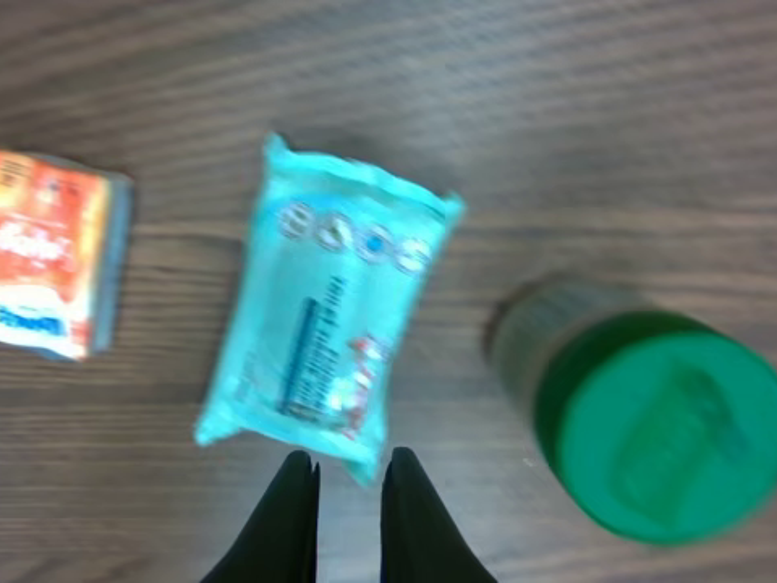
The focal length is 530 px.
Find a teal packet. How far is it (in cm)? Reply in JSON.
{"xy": [350, 225], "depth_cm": 19.9}
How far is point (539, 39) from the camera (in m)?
0.202
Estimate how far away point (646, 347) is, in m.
0.142
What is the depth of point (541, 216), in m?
0.217
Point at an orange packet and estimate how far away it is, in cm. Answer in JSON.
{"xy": [47, 219], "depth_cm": 19.6}
